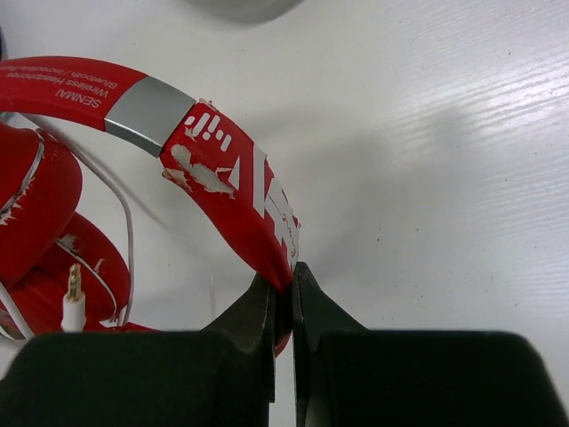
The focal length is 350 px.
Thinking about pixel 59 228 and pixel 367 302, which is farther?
pixel 367 302

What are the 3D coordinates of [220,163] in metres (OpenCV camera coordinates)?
(-0.018, -0.014, 0.091)

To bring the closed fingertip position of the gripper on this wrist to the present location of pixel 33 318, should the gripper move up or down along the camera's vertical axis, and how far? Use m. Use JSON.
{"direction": "down", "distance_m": 0.027}

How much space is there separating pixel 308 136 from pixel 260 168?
18.5 centimetres

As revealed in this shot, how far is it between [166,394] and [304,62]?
0.905 ft

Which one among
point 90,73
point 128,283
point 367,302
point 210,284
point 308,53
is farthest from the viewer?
point 210,284

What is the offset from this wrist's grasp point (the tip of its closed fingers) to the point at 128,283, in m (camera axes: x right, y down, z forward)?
(-0.093, 0.017, 0.056)

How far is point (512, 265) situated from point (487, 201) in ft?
0.16

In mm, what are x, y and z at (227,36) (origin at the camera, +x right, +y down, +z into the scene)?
(-54, -152, 291)

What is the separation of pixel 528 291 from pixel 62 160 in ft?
0.95

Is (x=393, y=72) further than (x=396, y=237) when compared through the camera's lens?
No

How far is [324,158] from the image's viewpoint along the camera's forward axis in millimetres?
280

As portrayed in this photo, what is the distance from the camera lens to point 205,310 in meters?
0.37

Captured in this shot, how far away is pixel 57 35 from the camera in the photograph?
36.6 cm

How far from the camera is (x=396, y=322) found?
285 millimetres

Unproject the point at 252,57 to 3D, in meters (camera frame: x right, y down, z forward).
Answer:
(-0.031, -0.132, 0.286)

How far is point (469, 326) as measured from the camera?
263 mm

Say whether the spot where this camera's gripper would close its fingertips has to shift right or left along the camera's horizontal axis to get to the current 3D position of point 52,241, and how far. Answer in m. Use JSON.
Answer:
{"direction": "left", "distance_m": 0.095}

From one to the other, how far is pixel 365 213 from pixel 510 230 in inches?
3.96

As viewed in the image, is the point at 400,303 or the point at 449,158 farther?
the point at 400,303

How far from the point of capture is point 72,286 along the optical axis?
17.1cm

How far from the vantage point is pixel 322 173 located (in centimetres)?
28.4

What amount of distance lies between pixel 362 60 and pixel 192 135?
0.20m

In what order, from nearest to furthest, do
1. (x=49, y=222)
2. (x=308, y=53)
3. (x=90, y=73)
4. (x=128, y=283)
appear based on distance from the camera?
1. (x=90, y=73)
2. (x=49, y=222)
3. (x=128, y=283)
4. (x=308, y=53)

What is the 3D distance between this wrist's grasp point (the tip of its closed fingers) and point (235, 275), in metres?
0.20

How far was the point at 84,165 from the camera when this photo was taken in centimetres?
39.3

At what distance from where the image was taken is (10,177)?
0.12 meters
